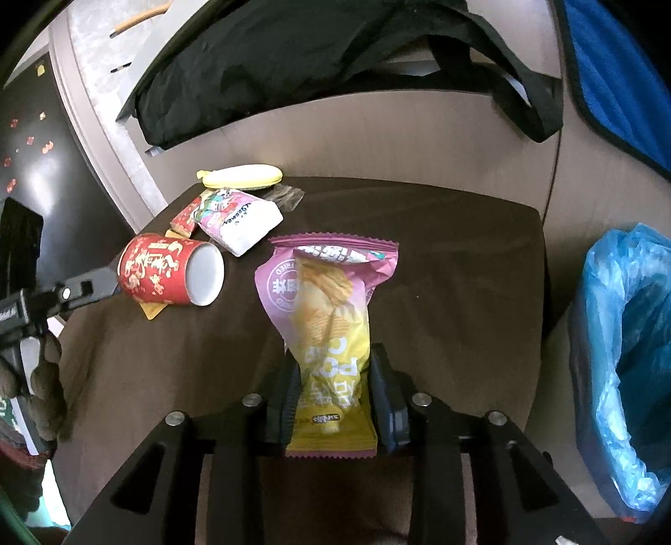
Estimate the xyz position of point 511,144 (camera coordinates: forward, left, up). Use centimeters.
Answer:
(15.7, -15.2, 11.9)

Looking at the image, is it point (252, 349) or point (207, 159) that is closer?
point (252, 349)

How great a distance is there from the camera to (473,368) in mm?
118

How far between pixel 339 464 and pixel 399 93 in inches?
10.91

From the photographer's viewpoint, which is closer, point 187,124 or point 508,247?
point 508,247

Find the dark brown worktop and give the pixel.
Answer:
[440,294]

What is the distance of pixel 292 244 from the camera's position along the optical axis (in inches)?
4.14

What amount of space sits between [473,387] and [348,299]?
0.082 meters

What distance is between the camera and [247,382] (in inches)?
5.71

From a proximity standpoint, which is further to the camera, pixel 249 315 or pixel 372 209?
pixel 372 209

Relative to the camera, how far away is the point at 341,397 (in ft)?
0.298

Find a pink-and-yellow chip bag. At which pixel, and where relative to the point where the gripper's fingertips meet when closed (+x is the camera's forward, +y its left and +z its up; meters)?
(329,319), offset (-0.031, 0.003, 0.023)

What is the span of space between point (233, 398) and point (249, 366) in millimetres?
24

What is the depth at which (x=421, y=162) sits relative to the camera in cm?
22.6

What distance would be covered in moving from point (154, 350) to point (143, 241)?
97 mm

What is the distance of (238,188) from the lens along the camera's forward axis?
0.914 feet

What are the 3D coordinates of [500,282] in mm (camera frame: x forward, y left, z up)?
(147, -111, 1)

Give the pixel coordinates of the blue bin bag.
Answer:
(625, 352)

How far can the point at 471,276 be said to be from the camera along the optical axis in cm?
15.6

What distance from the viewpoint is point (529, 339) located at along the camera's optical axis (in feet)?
0.386
